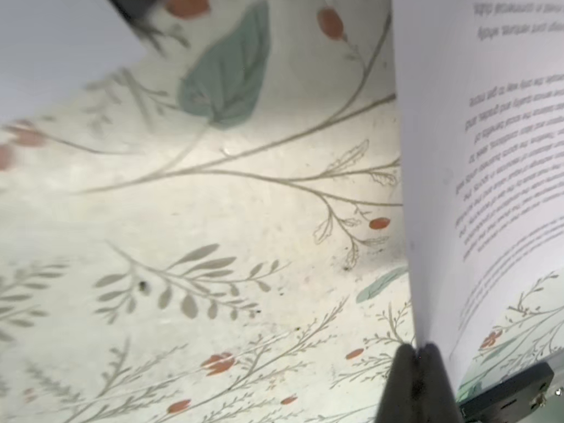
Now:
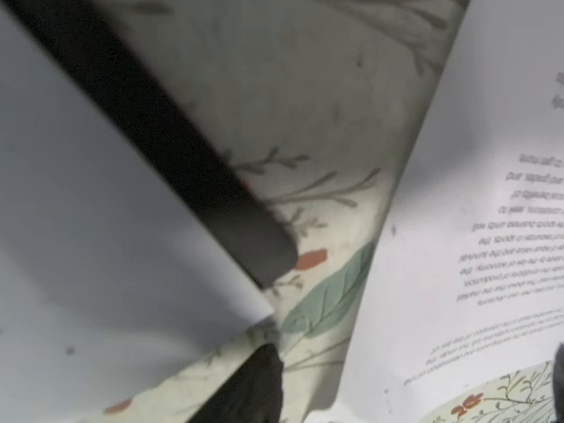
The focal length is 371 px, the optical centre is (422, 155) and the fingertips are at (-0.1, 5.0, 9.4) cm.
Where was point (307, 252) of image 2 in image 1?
out of view
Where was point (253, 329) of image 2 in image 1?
[138, 92]
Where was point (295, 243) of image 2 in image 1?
out of view
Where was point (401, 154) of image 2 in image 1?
out of view
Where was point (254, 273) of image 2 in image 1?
out of view
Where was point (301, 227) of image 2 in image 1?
out of view
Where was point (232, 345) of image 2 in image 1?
[120, 110]
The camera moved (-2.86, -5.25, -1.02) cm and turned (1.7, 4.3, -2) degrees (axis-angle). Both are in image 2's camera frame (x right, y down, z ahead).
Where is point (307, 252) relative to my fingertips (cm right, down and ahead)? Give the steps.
Match in image 1: out of view, so can't triangulate
Estimated depth ≈ 8.5 cm
Right of the camera = (x − centre x) × depth / focal length = (307 − 422) × 8.5 / 371 = -2.6 cm
Down from the camera = (y − centre y) × depth / focal length = (252 − 155) × 8.5 / 371 = 2.2 cm
From the fingertips = (right, down, depth) − fingertips = (-2.6, 2.2, 8.5) − (-0.1, 5.0, 9.4) = (-2.5, -2.8, -0.9) cm
Is that point where the fingertips would close? no
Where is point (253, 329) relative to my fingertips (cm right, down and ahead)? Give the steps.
Match in image 1: (138, 92)
Lens distortion: small
With the camera's turn undone = (138, 92) rotated by (-1.7, -4.3, 2) degrees = (95, 89)
Parallax in y = 89 − 329 = -240 px
Pixels from centre = 89 − 155 = -66 px
Depth = (focal length × move down − pixels from centre × move ahead) / parallax = (371 × (-5.25) − (-66) × (-1.02)) / (-240) = (-1947.75 − 67.32) / (-240) = -2015.07 / (-240) = 8.4 cm
Right of the camera ≈ -3.8 cm
Down from the camera ≈ 3.7 cm
From the fingertips = (right, down, depth) − fingertips = (-3.8, 3.7, 8.4) − (-0.1, 5.0, 9.4) = (-3.7, -1.3, -1.0) cm
Is that point where the fingertips would close? maybe
